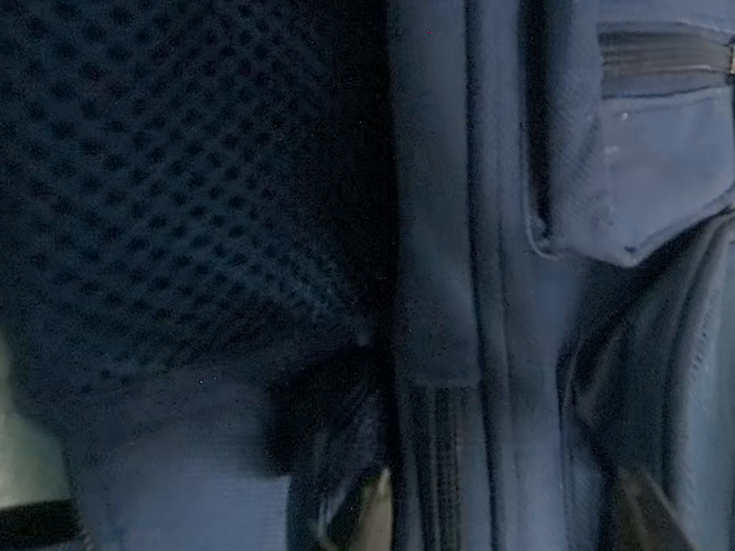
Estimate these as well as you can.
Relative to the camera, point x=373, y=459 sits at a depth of 106 mm.
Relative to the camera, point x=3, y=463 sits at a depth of 133 mm.
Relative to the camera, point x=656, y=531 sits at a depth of 75 mm.
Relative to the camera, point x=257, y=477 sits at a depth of 114 mm.
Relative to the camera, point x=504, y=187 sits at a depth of 82 mm.
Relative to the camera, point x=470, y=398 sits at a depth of 95 mm.
